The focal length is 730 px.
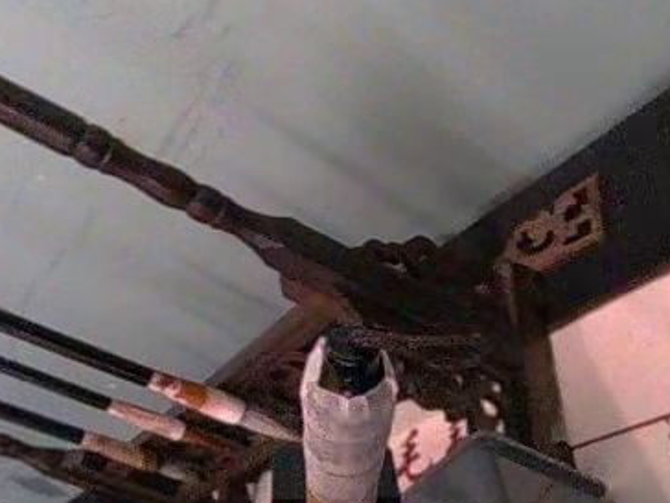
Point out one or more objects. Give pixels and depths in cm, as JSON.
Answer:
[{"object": "brush", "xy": [345, 437], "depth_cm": 12.2}]

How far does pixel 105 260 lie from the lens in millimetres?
476

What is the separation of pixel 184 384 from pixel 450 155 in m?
0.174

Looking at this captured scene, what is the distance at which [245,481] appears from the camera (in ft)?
1.572

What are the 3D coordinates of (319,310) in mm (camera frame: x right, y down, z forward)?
(-6, 22, 270)

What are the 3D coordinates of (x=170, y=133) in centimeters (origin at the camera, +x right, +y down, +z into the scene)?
(-8.6, -6.2, 37.4)

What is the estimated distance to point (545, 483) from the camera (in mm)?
236

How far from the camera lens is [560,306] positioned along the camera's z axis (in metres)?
0.317

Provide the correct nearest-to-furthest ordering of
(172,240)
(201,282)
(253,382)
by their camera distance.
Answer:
1. (253,382)
2. (172,240)
3. (201,282)

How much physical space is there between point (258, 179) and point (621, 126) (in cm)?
18.5

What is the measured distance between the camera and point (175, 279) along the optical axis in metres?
0.485

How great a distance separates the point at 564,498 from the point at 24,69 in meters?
0.302

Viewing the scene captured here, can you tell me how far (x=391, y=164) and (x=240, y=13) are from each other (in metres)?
0.115

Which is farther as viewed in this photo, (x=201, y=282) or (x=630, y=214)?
(x=201, y=282)

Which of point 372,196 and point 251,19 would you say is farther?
point 372,196

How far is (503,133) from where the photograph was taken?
1.172ft

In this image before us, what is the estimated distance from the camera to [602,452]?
0.268 metres

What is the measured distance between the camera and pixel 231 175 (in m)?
0.398
